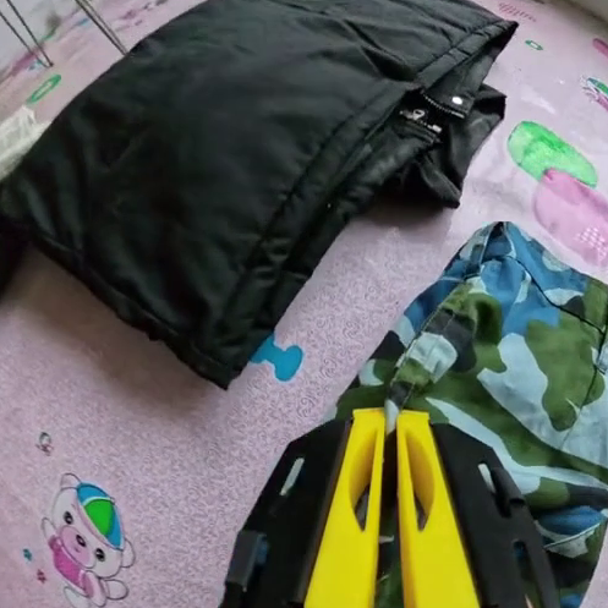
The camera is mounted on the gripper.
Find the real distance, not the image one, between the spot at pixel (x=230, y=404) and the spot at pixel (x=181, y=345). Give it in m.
Just about 0.07 m.
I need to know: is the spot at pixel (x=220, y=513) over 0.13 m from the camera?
Yes
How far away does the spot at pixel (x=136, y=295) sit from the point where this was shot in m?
0.26 m or so.
